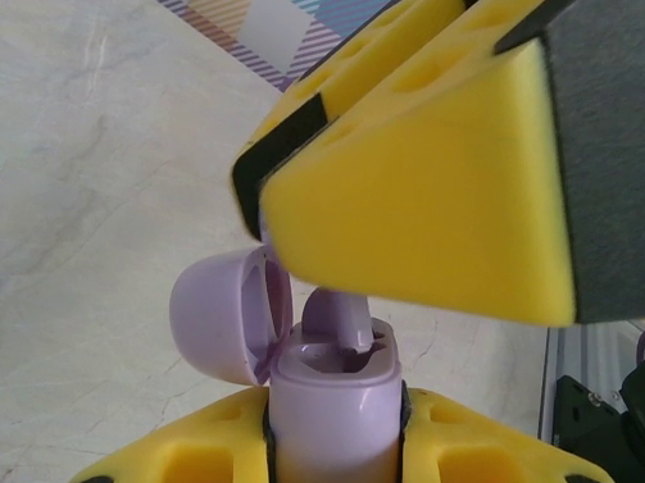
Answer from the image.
(1) how far apart the purple earbud at pixel column 339, row 314 and the purple case at pixel column 332, row 404
Answer in mm. Roughly is fine. Leave out the unit.
Solution: 16
(2) how far apart the surface at column 487, row 286 and the surface at column 405, row 281
Answer in mm. Roughly is fine. Leave out the unit.
Solution: 10
(3) how far apart the surface at column 44, row 436 and the surface at column 325, row 86
Answer in mm. Roughly is fine. Leave out the unit.
Solution: 249
(4) how far apart the surface at column 109, row 446 and the surface at column 135, row 277
Answer in mm. Roughly is fine. Leave out the unit.
Solution: 114
(5) Which lies at the greater depth: the surface at column 135, row 277 or the surface at column 487, row 286?
Solution: surface at column 135, row 277
